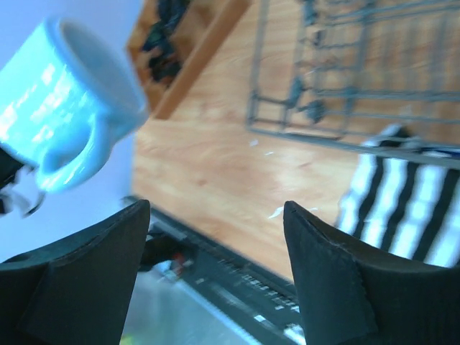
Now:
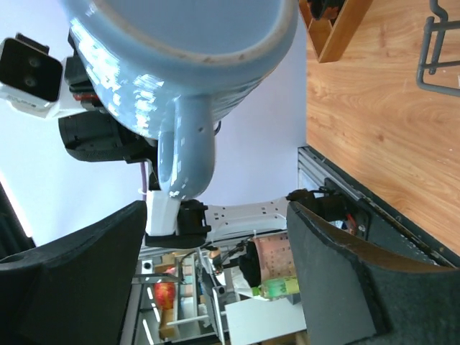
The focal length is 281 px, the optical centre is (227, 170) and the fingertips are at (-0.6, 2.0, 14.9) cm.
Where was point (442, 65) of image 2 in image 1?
[258, 120]
